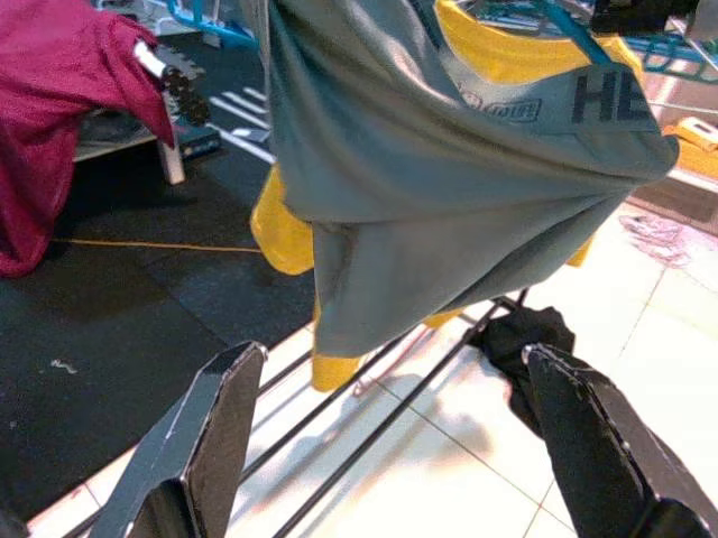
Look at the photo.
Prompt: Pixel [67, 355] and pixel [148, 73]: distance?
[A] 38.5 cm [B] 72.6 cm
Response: B

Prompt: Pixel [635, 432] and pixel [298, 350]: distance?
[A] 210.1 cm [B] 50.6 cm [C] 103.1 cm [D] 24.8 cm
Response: C

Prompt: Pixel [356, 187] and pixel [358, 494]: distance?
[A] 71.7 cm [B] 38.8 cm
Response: A

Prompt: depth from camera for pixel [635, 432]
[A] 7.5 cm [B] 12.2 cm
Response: A

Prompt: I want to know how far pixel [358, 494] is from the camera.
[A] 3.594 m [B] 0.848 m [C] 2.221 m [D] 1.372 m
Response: B

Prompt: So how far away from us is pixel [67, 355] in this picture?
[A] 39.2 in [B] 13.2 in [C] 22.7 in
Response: A

